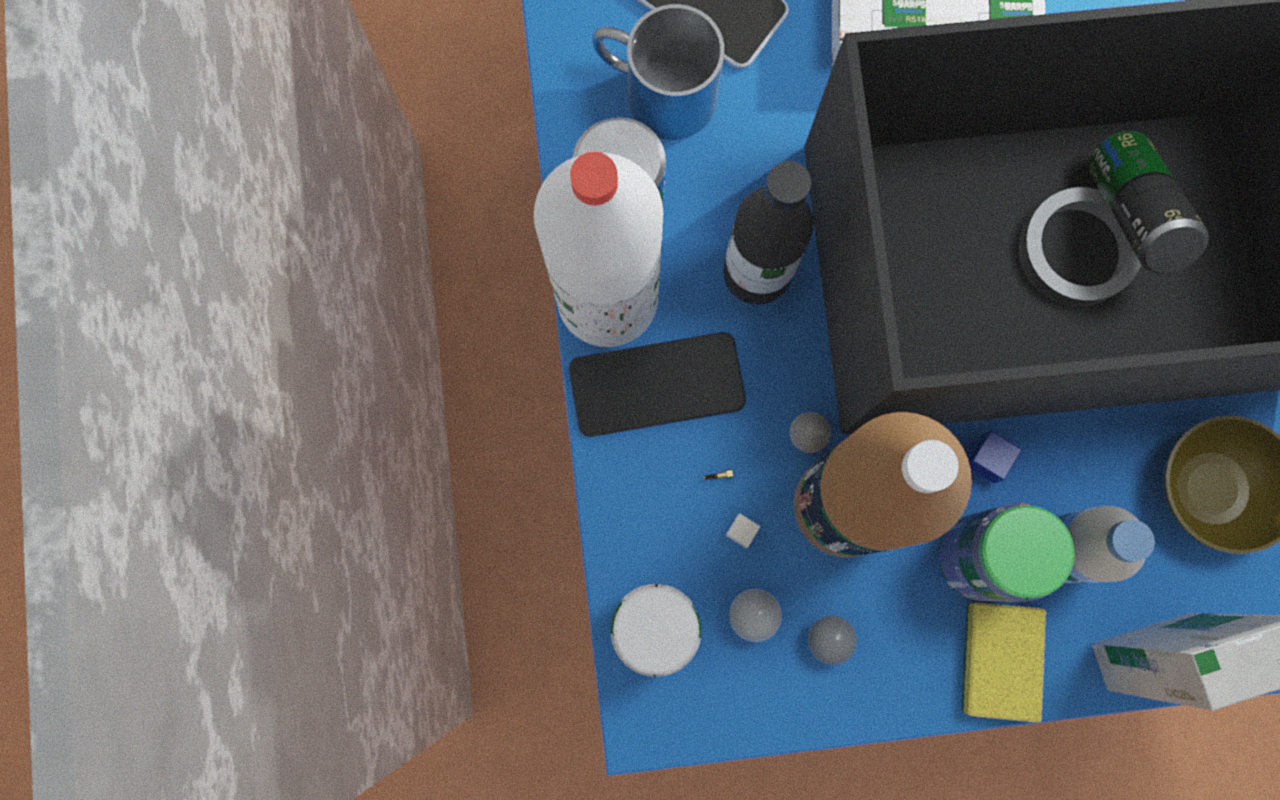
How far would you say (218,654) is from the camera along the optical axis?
0.81 meters

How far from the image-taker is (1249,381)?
0.96 m

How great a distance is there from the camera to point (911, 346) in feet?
3.43

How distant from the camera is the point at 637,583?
1.02 metres

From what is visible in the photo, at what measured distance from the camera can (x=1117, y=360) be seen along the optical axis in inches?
32.41

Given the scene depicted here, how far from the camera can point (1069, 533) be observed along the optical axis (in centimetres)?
89.4

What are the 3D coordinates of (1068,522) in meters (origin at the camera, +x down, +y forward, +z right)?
(0.096, 0.946, 0.335)

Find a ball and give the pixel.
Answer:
(832, 640)

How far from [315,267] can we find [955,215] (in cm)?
61.8

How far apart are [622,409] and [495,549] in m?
0.97

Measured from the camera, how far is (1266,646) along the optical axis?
0.82 metres

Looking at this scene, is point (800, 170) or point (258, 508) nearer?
point (800, 170)

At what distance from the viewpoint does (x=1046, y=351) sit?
1.05 meters

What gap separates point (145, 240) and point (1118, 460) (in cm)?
78.4

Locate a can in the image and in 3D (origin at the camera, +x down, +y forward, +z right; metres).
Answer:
(1147, 203), at (-0.155, 0.954, 0.400)

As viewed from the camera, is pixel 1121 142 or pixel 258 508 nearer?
pixel 258 508

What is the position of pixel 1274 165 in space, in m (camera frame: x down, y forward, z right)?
(-0.194, 1.002, 0.525)

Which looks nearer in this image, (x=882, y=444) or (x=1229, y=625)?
(x=882, y=444)

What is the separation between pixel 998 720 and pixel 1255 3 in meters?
0.58
